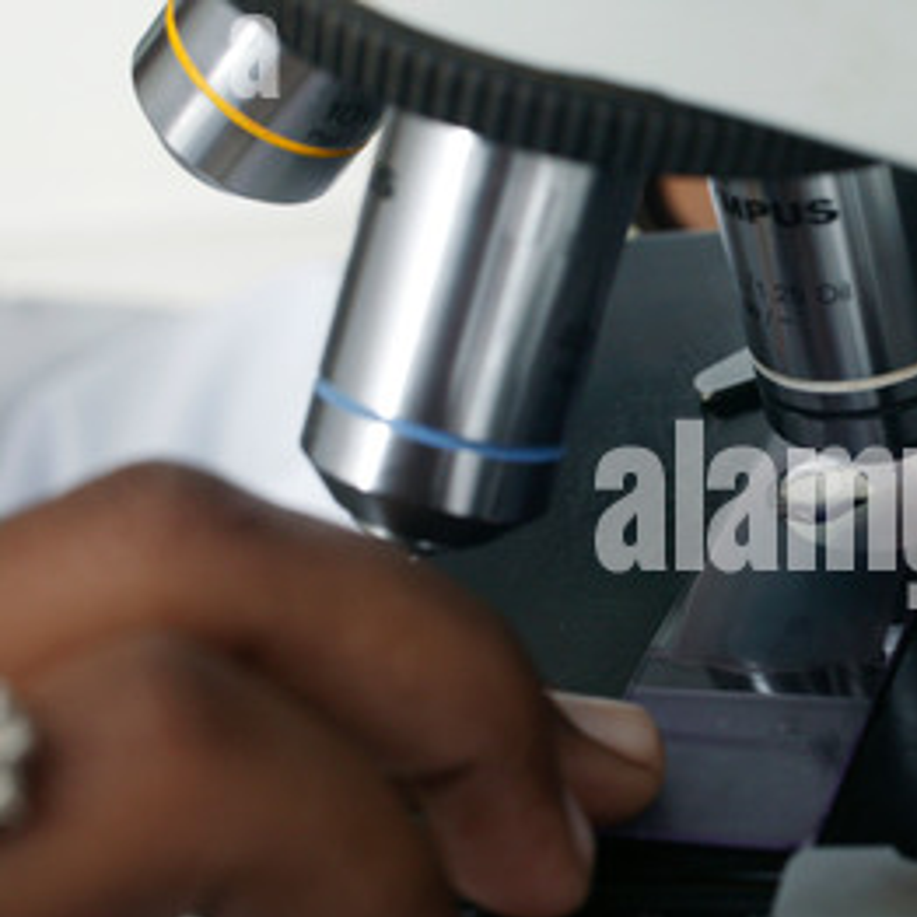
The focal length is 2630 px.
need width of the silver objective lens at pixel (x=463, y=334)
(A) 0.209 m (B) 0.050 m (C) 0.025 m (D) 0.103 m
C
How far does the blue ring on objective at pixel (x=442, y=435) extend at its longest?
(A) 0.025 m (B) 0.015 m
A
What depth does the camera see the blue ring on objective at pixel (x=442, y=435) at?
(A) 0.137 m (B) 0.257 m
B
